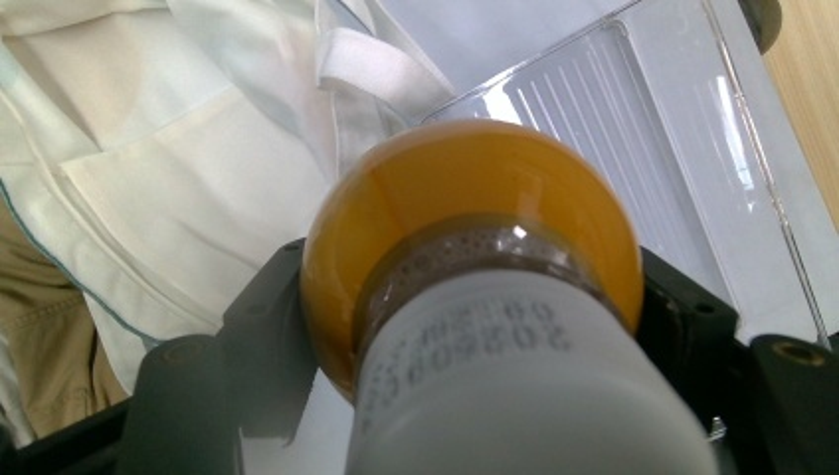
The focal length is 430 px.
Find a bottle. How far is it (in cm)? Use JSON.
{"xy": [473, 284], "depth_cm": 6.0}
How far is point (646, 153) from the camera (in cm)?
30.0
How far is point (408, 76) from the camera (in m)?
0.192
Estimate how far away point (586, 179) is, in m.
0.078
